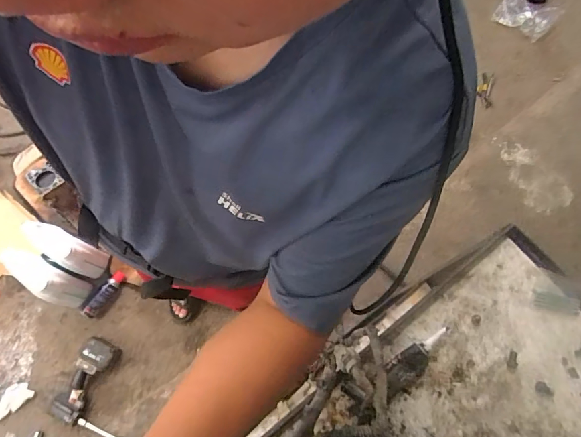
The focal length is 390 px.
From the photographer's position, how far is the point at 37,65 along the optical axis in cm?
25.5

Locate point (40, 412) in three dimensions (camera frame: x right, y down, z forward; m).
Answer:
(-0.854, 0.662, 1.326)

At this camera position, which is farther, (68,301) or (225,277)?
(68,301)

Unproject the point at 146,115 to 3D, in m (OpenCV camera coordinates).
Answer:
(-0.100, -0.071, 0.269)

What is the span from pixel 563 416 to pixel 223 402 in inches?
20.53

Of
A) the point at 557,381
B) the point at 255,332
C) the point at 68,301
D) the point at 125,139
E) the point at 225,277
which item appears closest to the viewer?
the point at 125,139

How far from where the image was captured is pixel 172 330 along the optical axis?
145.4 centimetres

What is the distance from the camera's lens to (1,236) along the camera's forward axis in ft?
5.03

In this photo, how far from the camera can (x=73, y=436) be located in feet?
4.31

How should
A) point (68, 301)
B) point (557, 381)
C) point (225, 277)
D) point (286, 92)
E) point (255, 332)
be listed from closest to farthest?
point (286, 92) → point (255, 332) → point (225, 277) → point (557, 381) → point (68, 301)

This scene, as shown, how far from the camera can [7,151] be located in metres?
1.67

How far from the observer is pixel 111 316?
4.804ft

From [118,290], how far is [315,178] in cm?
140.0

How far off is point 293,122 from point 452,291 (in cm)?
49.1

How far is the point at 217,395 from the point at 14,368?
144.9cm

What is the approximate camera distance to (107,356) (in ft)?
4.38

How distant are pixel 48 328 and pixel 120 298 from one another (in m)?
0.27

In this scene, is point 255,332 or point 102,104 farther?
point 255,332

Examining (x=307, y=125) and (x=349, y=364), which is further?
(x=349, y=364)

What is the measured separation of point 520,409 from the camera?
0.57 m

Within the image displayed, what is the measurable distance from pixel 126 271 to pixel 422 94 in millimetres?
1473

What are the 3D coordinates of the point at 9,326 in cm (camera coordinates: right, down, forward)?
(-103.2, 39.6, 142.3)

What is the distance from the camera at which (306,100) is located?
9.42 inches
